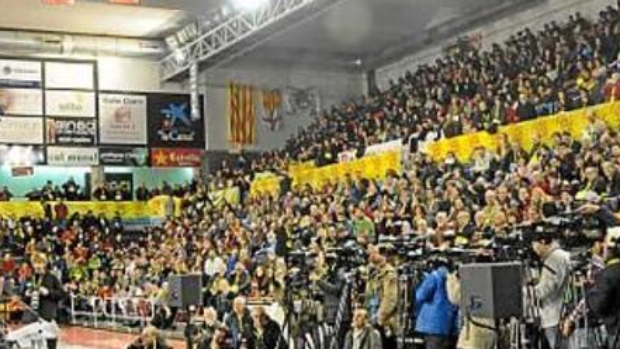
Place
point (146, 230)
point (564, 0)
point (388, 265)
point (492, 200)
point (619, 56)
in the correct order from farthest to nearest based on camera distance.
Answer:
point (146, 230) → point (564, 0) → point (619, 56) → point (492, 200) → point (388, 265)

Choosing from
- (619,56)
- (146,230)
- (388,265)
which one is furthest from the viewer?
(146,230)

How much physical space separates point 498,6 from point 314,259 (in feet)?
50.6

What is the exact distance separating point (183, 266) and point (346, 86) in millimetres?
13256

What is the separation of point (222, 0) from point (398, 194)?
10.9 metres

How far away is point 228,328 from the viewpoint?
439 inches

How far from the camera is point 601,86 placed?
1638cm

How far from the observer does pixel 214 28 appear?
25.6 metres

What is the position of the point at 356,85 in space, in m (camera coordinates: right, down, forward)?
(1.52, -2.96, 32.20)

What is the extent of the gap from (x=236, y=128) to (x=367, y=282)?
21.5 m

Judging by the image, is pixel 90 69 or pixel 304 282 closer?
pixel 304 282

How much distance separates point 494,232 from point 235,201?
54.3 feet

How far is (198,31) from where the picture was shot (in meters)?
26.9

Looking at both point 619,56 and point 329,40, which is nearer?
point 619,56

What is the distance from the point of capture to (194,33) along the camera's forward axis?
27.3 meters

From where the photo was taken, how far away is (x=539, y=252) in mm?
7837

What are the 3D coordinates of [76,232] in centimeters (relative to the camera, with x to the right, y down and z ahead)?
(-647, 162, 2650)

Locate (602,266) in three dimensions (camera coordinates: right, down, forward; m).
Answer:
(2.25, 0.71, 7.59)

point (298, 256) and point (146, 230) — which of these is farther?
point (146, 230)

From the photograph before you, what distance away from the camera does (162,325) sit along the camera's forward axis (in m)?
14.7

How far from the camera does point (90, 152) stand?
95.9ft

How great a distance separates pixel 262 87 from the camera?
104ft

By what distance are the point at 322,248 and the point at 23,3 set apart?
54.0 feet
